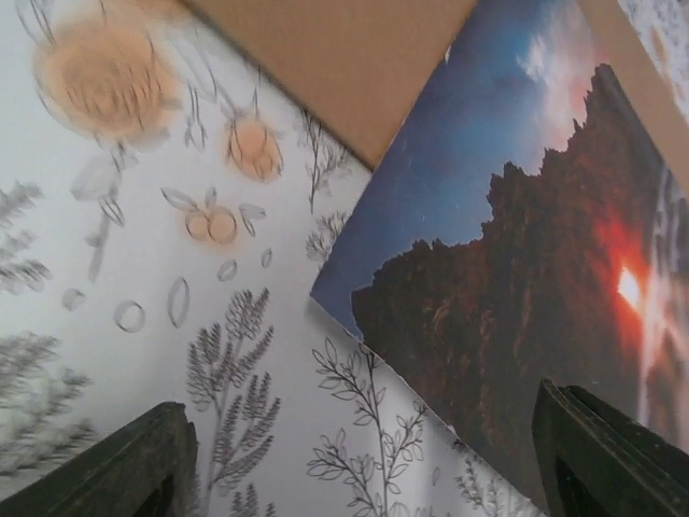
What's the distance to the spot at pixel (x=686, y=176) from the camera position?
~15.2 inches

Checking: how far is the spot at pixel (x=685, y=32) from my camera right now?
~20.5 inches

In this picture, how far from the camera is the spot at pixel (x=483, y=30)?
~8.6 inches

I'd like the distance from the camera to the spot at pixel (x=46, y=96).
~4.0 inches

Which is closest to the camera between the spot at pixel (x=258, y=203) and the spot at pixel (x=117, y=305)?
The spot at pixel (x=117, y=305)

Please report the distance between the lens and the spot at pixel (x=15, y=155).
~3.8 inches

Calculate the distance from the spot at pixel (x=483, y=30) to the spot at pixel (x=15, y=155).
~8.0 inches

